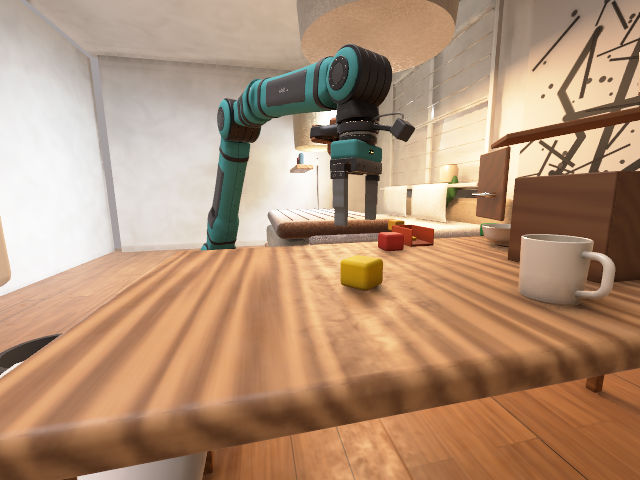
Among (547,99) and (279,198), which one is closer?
(547,99)

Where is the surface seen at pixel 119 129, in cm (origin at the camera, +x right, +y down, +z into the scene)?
(-313.5, -172.8, 443.8)

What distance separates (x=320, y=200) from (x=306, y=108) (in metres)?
4.764

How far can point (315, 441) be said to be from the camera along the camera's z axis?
41.53 inches

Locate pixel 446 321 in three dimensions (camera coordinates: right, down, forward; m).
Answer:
(0.166, 0.107, 0.372)

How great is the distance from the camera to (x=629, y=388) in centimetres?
131.7

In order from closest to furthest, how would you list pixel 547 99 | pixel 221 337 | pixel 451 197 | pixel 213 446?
pixel 213 446 → pixel 221 337 → pixel 547 99 → pixel 451 197

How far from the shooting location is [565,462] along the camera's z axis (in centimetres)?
96.1

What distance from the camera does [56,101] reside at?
355.2cm

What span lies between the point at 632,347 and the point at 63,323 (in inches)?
112.98

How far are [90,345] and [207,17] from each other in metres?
4.260

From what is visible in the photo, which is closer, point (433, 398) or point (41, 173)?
point (433, 398)

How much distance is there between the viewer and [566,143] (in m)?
2.040

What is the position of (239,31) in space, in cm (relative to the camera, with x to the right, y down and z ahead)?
(-104.2, -269.9, 367.4)

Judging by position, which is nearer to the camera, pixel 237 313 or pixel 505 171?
pixel 237 313

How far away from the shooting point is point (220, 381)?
0.846ft

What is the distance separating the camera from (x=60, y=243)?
3.503m

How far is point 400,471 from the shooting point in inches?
36.90

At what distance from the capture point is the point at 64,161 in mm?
3648

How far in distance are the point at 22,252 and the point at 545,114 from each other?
16.350ft

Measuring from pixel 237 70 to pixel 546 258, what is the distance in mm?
5375

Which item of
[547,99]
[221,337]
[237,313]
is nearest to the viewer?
[221,337]

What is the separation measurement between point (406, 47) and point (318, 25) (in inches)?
31.90
